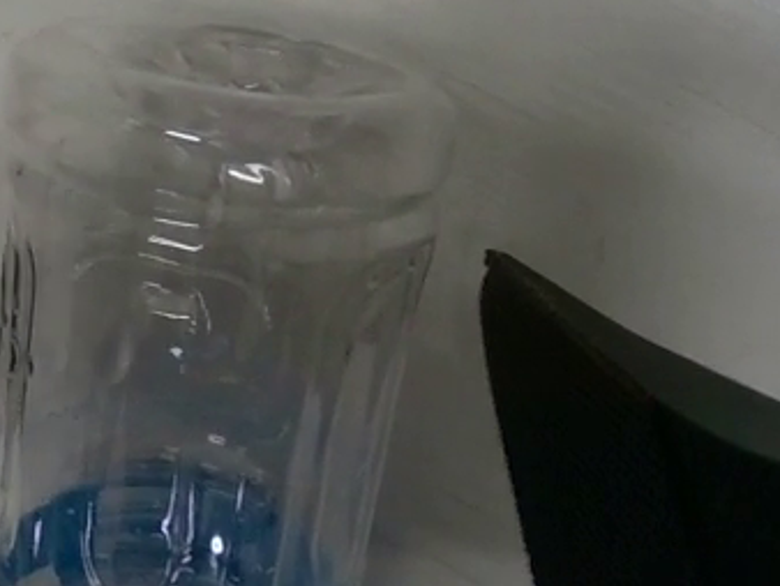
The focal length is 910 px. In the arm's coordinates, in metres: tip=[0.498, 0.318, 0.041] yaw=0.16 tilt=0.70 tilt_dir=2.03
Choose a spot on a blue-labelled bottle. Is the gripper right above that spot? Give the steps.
Blue-labelled bottle: at (215, 361)
Where the gripper would land: (239, 261)
Gap right in the picture ≈ -0.004 m
Gap up in the picture ≈ -0.017 m
Picture right, in the arm's axes = (cos(yaw), sin(yaw)) = (cos(0.16), sin(0.16)) = (0.987, 0.159)
Picture up, in the arm's axes = (-sin(yaw), cos(yaw)) = (-0.159, 0.987)
Move = gap right · picture right + gap up · picture up = -0.004 · (0.987, 0.159) + (-0.017) · (-0.159, 0.987) = (-0.001, -0.017) m
Goal = tip + move = (0.498, 0.318) + (-0.001, -0.017) = (0.497, 0.301) m
Distance to move = √((-0.001)² + (-0.017)²) = 0.017 m
Lined up (within 0.02 m)? 0.017 < 0.02, so yes
